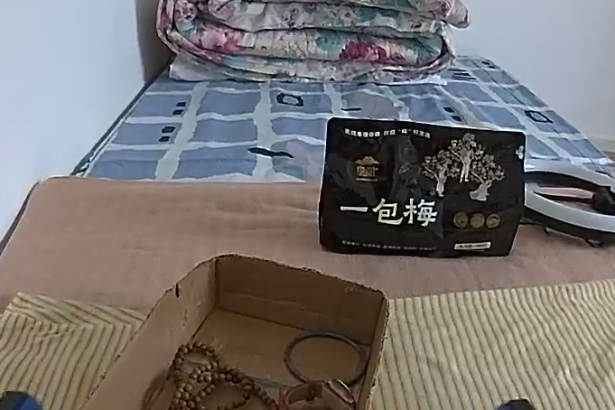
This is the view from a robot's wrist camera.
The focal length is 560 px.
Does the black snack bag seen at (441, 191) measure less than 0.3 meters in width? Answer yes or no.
yes

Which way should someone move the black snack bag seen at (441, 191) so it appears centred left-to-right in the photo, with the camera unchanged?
left

